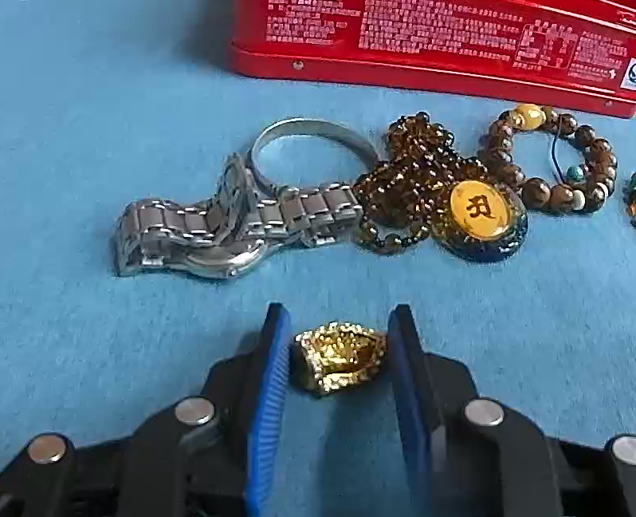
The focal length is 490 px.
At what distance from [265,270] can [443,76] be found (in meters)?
0.15

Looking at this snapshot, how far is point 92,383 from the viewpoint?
0.11 metres

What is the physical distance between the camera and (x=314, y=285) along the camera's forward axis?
143 mm

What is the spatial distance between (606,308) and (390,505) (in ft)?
0.33

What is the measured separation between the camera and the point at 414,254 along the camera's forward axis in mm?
155

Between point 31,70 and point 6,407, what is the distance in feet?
0.64

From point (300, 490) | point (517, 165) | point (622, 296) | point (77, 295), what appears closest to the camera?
point (300, 490)

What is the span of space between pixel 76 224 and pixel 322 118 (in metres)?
0.11

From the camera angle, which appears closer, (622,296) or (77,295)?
(77,295)

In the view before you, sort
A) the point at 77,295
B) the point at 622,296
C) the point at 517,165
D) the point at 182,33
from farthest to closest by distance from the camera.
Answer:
the point at 182,33 > the point at 517,165 > the point at 622,296 > the point at 77,295

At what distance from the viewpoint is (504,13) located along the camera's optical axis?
0.20m

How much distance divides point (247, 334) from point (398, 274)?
1.96 inches

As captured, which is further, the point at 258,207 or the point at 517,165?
the point at 517,165

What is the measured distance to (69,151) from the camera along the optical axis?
0.17 meters

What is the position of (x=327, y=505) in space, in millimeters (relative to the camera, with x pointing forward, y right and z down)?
(99, 2, 55)

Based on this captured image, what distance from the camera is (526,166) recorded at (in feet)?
0.64

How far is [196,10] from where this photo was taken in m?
0.29

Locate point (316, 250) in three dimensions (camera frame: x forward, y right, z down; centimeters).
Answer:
(15.1, -0.1, -0.2)

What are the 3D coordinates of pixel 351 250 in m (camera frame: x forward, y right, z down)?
(0.154, 0.010, -0.003)

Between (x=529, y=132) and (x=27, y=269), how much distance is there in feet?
0.72

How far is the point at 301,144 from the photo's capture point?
0.19 m

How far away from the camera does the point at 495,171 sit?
18.1 centimetres
